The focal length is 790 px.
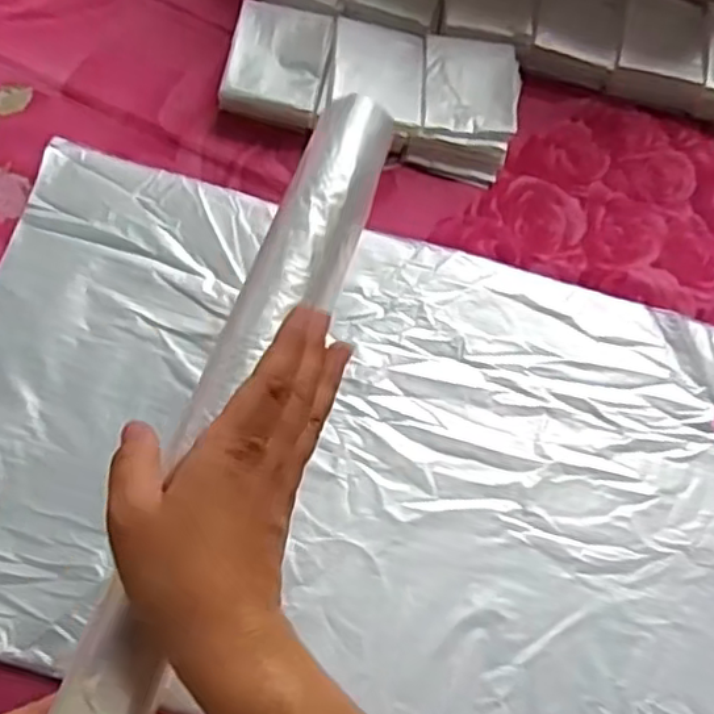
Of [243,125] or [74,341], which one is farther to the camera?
[243,125]

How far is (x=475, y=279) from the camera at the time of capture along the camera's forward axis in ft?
1.678

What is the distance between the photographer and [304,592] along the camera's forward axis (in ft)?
1.368

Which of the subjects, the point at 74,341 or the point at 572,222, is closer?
the point at 74,341

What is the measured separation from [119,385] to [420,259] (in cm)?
20.3

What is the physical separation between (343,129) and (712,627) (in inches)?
13.28

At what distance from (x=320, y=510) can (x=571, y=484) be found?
14.8 centimetres

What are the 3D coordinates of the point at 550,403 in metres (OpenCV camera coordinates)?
(0.118, 0.029, 0.480)

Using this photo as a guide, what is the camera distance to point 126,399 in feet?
1.493

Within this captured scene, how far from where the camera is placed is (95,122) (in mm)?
543

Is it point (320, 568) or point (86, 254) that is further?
point (86, 254)

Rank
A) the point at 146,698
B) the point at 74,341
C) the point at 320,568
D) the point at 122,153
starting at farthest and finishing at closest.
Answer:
the point at 122,153
the point at 74,341
the point at 320,568
the point at 146,698

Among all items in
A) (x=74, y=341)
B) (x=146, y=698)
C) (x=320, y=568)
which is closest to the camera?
(x=146, y=698)

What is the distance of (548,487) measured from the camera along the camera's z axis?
1.495ft

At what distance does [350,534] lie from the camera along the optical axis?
0.436m

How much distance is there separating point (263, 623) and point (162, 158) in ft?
1.159

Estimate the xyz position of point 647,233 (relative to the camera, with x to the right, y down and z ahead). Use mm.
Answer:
(197, -82, 544)

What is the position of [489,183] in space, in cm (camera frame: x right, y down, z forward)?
(9.0, -11.6, 54.7)

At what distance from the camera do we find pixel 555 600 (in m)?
0.427

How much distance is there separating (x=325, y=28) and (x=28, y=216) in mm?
238

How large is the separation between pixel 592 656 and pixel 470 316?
214mm

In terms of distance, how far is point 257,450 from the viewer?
317 millimetres

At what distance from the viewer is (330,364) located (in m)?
0.363
